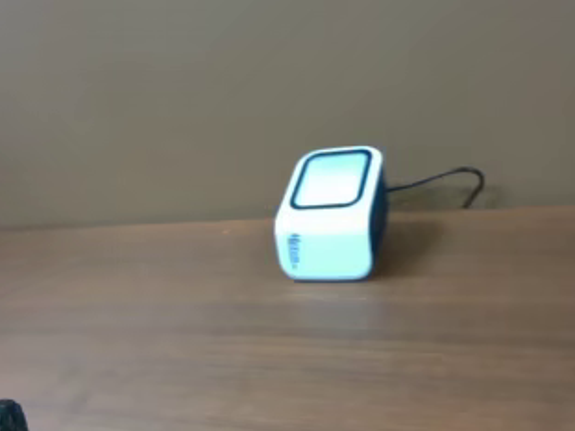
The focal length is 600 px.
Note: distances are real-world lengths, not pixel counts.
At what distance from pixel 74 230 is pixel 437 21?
0.55 meters

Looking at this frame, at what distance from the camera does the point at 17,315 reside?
24.79 inches

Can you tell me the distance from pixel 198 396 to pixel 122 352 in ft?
0.36

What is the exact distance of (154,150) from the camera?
2.479 feet

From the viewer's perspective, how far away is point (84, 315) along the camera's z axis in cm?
59.6

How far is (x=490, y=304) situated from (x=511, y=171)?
196 mm

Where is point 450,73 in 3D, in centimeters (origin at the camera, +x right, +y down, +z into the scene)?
(16.1, -14.0, 58.1)

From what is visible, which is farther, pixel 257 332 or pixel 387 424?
pixel 257 332

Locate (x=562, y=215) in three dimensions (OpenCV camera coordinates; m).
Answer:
(0.264, 0.000, 0.559)

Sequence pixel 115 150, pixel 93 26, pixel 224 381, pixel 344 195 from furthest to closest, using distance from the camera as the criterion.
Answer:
pixel 115 150
pixel 93 26
pixel 344 195
pixel 224 381

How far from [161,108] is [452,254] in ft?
1.27

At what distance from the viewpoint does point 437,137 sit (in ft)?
2.02

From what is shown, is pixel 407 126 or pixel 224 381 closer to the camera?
pixel 224 381

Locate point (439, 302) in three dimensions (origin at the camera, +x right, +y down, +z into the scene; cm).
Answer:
(12.2, 7.0, 47.5)

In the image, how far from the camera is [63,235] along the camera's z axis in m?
0.82

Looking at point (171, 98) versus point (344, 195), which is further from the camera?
point (171, 98)

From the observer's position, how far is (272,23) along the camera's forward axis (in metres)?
0.63

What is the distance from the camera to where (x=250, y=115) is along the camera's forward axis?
2.245 feet

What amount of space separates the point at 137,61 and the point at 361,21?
275 millimetres

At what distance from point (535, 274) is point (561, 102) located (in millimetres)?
182

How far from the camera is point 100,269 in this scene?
68.9cm

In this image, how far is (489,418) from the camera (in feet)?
1.15

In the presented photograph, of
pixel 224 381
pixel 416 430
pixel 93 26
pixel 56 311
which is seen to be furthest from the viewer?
pixel 93 26
